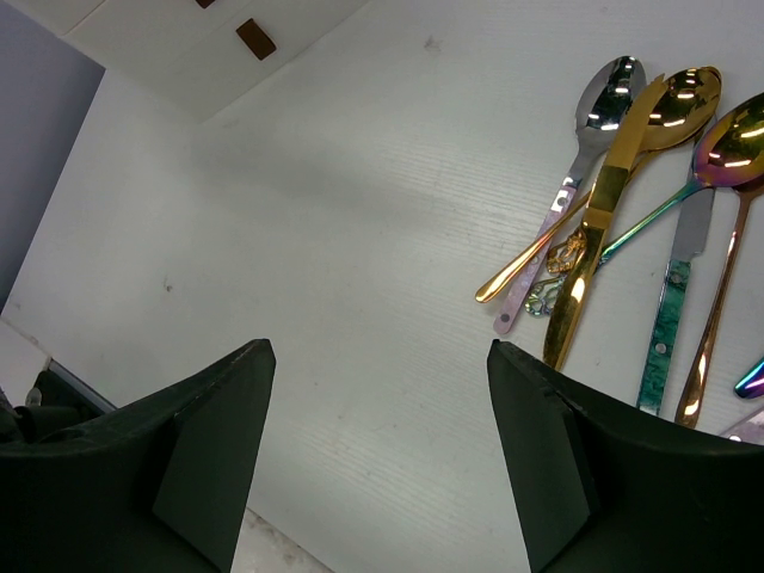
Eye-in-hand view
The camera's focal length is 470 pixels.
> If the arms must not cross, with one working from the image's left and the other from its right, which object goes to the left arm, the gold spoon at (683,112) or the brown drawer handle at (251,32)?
the brown drawer handle
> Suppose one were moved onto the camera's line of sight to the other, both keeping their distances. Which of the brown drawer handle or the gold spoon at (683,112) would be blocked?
the brown drawer handle
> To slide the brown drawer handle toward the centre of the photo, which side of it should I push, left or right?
left
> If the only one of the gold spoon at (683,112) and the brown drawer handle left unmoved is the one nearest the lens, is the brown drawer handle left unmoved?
no
